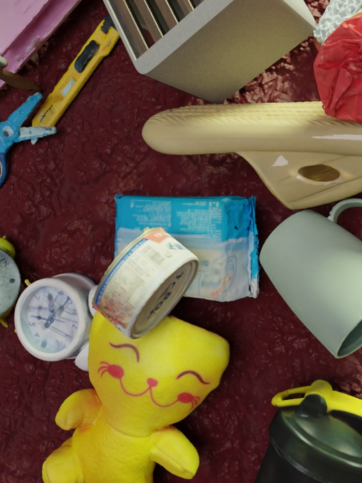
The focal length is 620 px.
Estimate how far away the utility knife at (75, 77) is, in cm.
63.8
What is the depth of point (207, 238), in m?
0.530
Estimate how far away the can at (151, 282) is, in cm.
49.5
